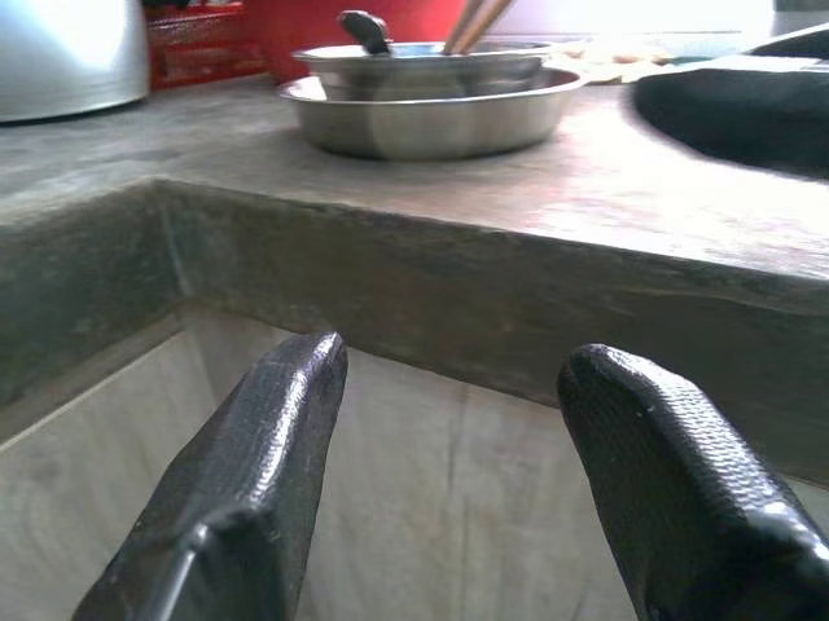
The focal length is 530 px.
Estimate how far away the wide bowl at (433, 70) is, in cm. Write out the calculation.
Physical span ≈ 12.9 cm
Edges: (314, 75), (541, 66)
Span in the image = √((541 - 314)² + (75 - 66)²) = 227 px
Depth = focal length × physical span / span in the image = 530 × 12.9 / 227 = 30.1 cm
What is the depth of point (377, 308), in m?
0.25
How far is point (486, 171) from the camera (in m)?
0.27
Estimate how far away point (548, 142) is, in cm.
31.8
